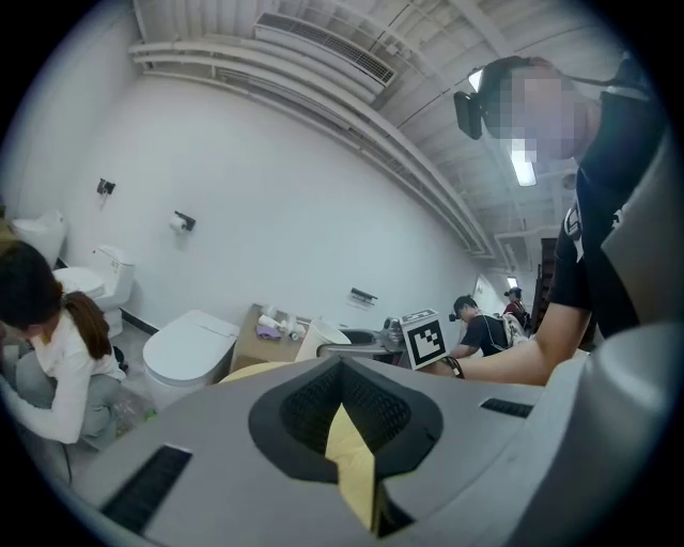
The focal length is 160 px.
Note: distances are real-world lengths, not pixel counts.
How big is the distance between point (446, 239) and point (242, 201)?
260.0 centimetres

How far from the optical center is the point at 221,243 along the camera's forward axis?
1.073m

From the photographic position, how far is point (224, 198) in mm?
1042

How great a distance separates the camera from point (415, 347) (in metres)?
0.199

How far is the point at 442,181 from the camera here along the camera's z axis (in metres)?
1.370

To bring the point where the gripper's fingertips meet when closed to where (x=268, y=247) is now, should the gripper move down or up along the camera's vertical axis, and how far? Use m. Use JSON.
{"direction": "up", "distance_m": 0.272}

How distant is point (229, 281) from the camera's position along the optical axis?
1.121 m

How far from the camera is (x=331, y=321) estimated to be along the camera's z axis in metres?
1.503

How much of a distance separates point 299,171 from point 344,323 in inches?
58.39

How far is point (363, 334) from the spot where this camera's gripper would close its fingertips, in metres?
0.183

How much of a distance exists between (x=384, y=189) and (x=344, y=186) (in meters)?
0.487

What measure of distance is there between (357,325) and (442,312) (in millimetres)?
1583

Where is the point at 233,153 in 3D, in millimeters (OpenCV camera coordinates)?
(-891, -1016, 1009)

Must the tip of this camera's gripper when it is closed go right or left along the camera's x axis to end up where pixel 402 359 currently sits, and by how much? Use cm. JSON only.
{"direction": "right", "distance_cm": 8.1}

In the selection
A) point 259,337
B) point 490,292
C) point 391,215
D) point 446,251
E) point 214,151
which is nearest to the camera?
point 259,337

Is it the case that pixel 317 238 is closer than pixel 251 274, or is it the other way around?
pixel 251 274

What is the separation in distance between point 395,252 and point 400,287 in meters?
0.418

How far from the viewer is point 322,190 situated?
4.453 feet

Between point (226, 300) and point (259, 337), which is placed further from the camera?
point (226, 300)

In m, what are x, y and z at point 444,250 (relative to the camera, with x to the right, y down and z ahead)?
(1.542, -0.354, 2.134)

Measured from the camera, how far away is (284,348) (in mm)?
754

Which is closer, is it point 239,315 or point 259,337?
point 259,337

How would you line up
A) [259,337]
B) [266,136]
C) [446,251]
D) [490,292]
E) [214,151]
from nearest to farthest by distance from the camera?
[259,337], [214,151], [266,136], [446,251], [490,292]

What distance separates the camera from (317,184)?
1.333 meters

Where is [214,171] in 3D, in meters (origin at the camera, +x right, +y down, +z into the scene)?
(-1.017, -0.835, 0.970)

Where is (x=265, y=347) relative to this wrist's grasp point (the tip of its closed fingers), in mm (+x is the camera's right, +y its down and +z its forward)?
(-358, 292, 569)

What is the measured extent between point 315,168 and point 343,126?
585 millimetres
